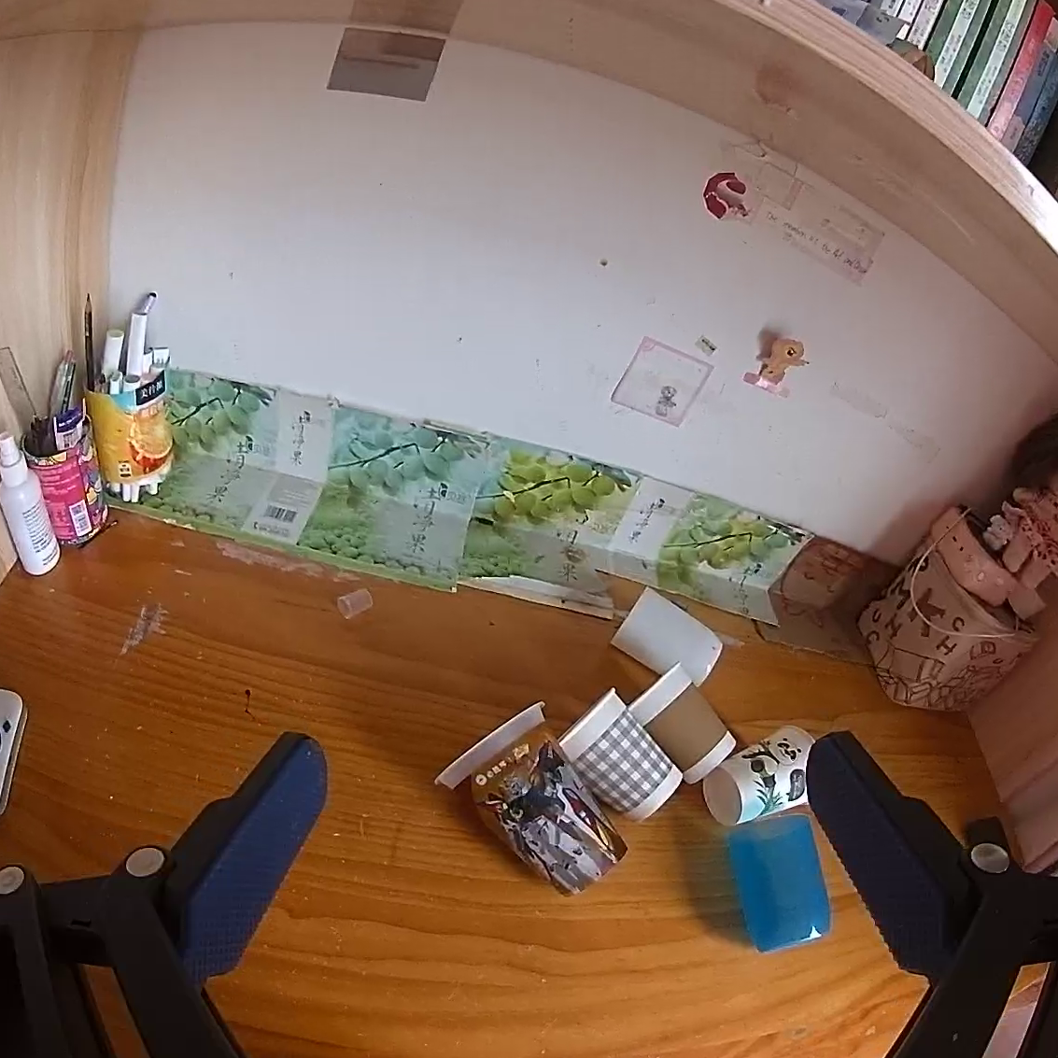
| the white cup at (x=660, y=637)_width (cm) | 5.9 |
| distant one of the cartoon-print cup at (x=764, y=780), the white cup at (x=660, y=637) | white cup |
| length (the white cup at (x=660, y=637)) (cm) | 8.9 |
